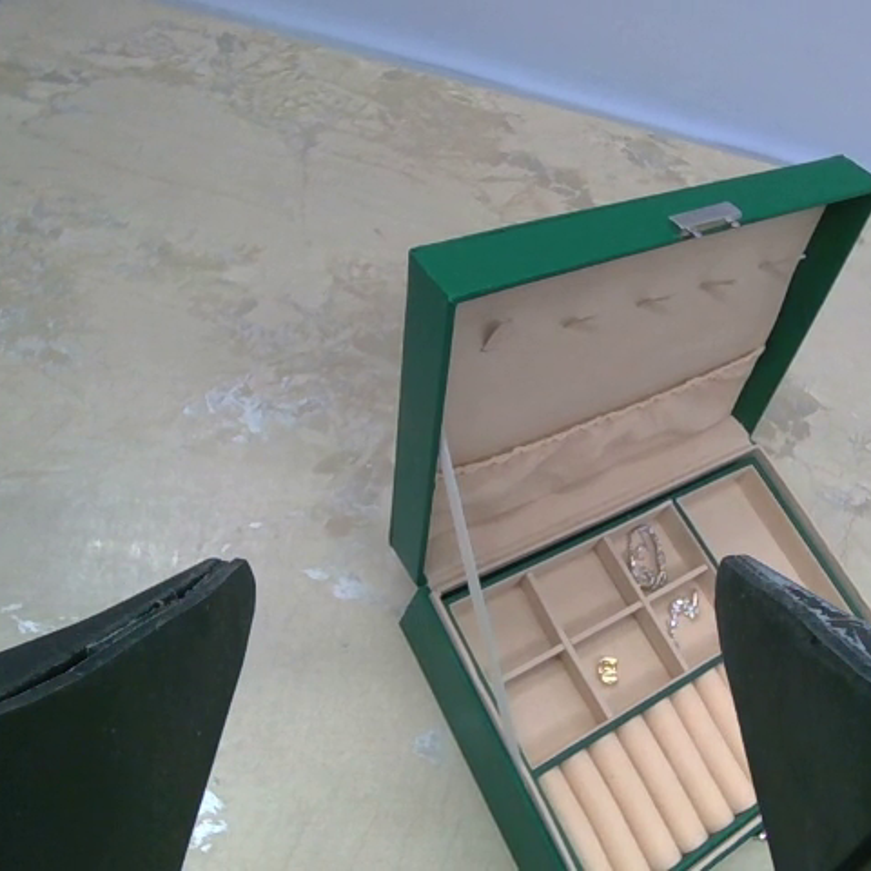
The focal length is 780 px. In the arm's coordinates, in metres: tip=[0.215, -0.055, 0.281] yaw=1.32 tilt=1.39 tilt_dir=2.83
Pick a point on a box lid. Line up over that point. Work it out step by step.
Box lid: pixel (592, 309)
Spot straight below the gripper: (345, 780)
Offset right in the image ≈ 0.066 m
Offset up in the image ≈ 0.159 m
Image right, in the arm's axes = (cos(yaw), sin(yaw)) = (cos(1.32), sin(1.32)) = (0.248, 0.969)
Image up, in the arm's axes = (-sin(yaw), cos(yaw)) = (-0.969, 0.248)
Move = offset right * image right + offset up * image up = 0.066 * (0.248, 0.969) + 0.159 * (-0.969, 0.248) = (-0.138, 0.103) m
Target = tip + move = (0.215, -0.055) + (-0.138, 0.103) = (0.077, 0.048) m
Distance to move = sqrt((-0.138)^2 + 0.103^2) = 0.172 m
Lined up to begin with (within 0.02 m)? 0.172 >= 0.02, so no
